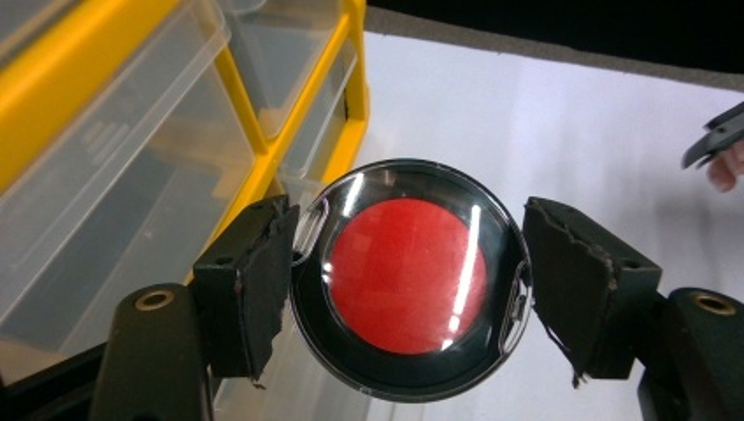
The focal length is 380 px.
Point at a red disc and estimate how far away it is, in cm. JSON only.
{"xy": [404, 267], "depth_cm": 8.2}
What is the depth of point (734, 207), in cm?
30.2
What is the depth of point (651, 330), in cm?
6.8
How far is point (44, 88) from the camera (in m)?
0.082
